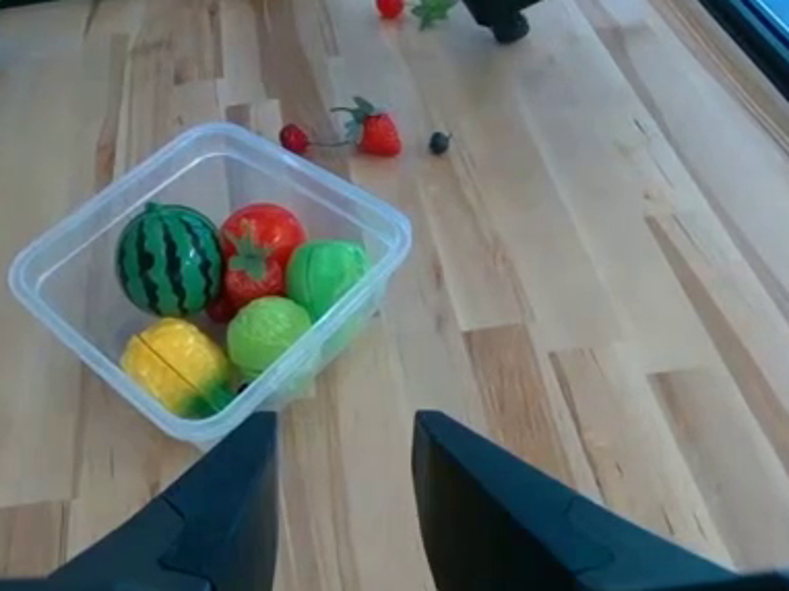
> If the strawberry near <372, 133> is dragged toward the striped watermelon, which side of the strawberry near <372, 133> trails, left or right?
right
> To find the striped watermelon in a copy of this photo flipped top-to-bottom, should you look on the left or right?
left
